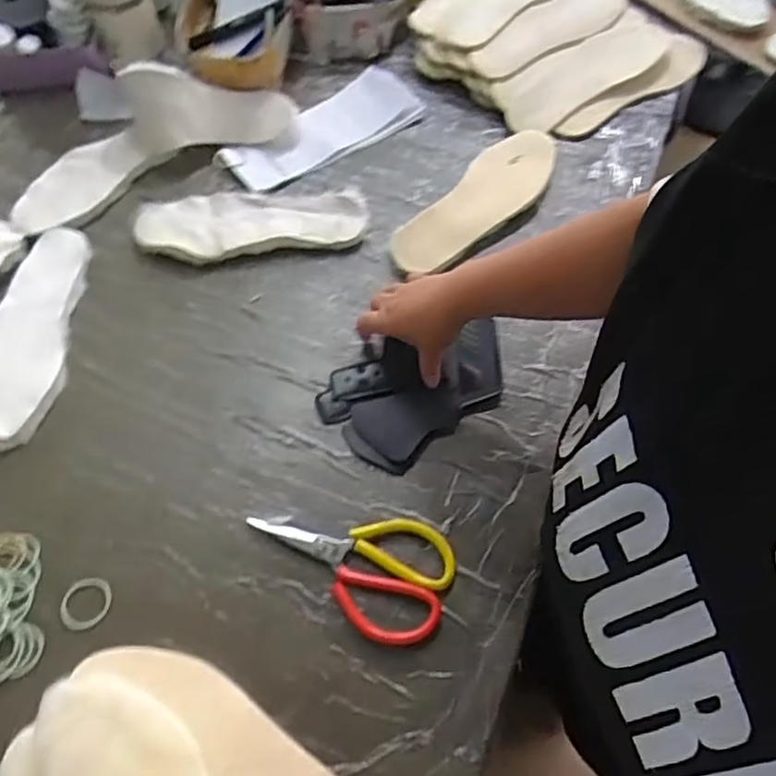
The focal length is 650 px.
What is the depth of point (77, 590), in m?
0.586
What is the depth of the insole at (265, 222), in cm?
79.6
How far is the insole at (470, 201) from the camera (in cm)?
79.9
